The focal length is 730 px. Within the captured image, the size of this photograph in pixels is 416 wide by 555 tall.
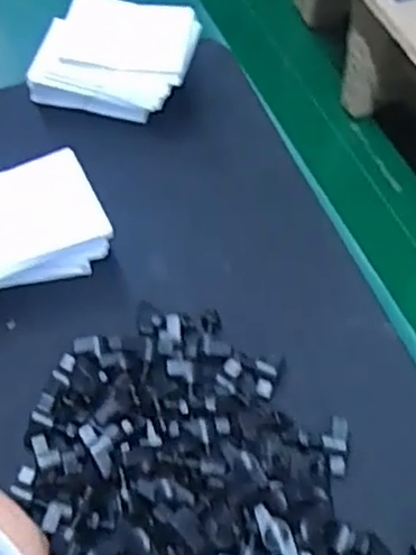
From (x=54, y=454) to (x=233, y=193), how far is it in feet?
0.631

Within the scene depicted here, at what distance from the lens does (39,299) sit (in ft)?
1.345

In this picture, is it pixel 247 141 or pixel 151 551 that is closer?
pixel 151 551

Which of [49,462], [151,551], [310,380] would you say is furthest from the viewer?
[310,380]

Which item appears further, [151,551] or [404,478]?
[404,478]

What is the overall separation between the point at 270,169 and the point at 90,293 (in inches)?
5.68

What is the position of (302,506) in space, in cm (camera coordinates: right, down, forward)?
(4.1, 10.1, 34.0)

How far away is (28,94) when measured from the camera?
1.559 feet

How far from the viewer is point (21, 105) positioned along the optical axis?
0.474 metres

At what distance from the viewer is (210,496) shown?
0.335 m

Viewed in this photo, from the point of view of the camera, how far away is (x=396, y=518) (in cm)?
36.6

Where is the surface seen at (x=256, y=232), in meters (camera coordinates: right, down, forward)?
(0.028, -0.028, 0.443)

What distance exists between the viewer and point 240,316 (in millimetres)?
412

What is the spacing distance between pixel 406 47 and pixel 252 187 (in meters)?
0.127

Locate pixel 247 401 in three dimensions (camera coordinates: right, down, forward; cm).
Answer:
(1.9, 6.2, 38.1)

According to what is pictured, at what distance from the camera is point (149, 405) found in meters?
0.368

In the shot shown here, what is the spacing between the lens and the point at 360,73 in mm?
470

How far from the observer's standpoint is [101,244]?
39.9 cm

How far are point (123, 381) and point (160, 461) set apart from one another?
4.5cm

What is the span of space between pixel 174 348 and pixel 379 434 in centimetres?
11.2

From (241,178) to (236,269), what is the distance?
6.7 centimetres

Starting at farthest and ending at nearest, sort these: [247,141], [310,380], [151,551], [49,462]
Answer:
[247,141] > [310,380] > [49,462] > [151,551]
